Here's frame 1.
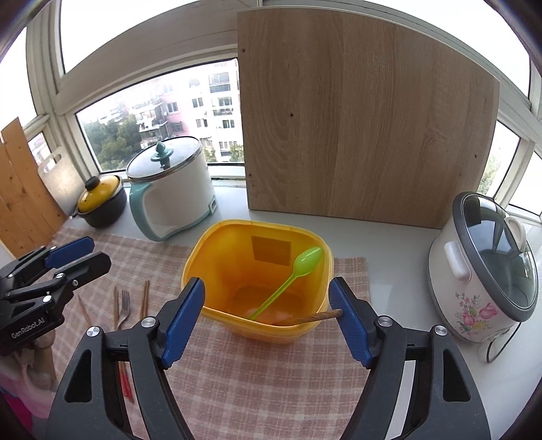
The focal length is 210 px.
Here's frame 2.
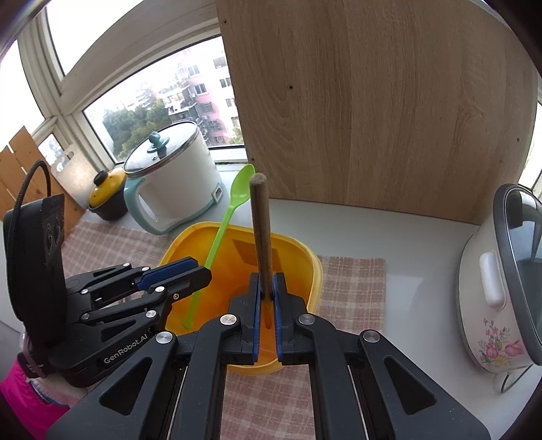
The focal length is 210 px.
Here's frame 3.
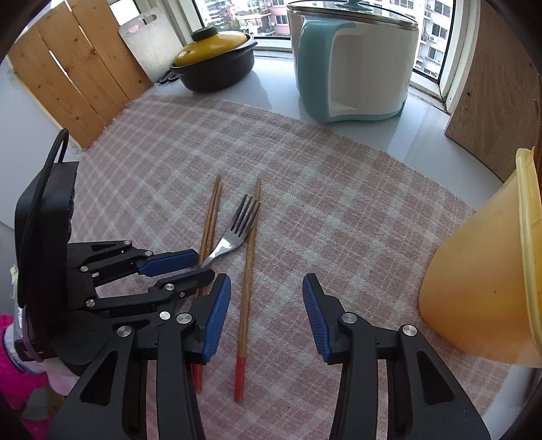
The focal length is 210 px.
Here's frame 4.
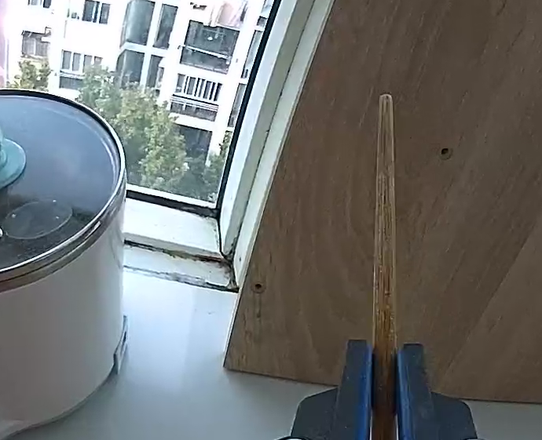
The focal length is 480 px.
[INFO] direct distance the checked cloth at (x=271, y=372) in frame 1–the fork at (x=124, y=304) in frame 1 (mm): 284
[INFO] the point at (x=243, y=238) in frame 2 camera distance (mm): 202
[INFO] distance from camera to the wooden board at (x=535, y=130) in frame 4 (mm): 252
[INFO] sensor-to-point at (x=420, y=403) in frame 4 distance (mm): 88
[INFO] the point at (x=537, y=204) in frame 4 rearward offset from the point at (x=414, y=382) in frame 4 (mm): 182
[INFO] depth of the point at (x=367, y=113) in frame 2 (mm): 234
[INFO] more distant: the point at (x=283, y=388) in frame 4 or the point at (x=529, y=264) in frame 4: point at (x=283, y=388) in frame 4
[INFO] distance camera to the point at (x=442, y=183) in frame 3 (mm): 180
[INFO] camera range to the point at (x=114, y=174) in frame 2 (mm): 443
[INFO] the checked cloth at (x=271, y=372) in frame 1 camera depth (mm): 235
